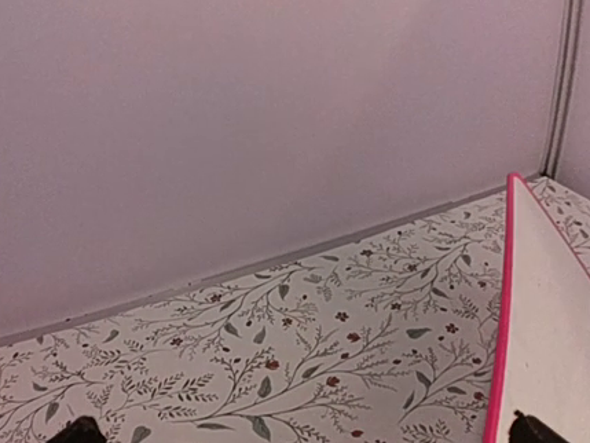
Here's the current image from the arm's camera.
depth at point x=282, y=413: 47.2 cm
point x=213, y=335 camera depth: 57.5 cm
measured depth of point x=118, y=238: 59.8 cm
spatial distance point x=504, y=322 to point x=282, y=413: 28.1 cm
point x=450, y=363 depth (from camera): 51.5 cm
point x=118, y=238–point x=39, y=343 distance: 18.5 cm
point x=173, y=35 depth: 51.0 cm
